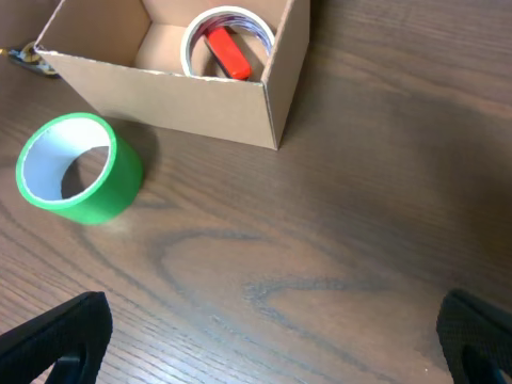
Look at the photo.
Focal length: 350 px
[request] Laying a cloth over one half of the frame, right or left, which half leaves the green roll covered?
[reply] Left
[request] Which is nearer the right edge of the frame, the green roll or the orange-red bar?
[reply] The orange-red bar
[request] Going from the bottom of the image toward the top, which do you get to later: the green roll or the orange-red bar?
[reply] The orange-red bar
